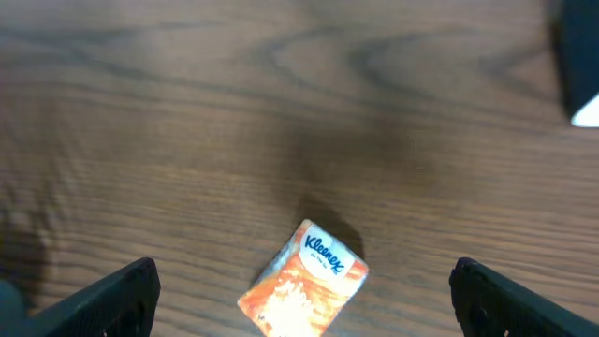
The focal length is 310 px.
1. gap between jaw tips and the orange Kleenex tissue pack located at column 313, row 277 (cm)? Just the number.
10.1
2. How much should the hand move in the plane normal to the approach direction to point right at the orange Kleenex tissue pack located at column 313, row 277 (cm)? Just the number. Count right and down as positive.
[0.8, 7.2]
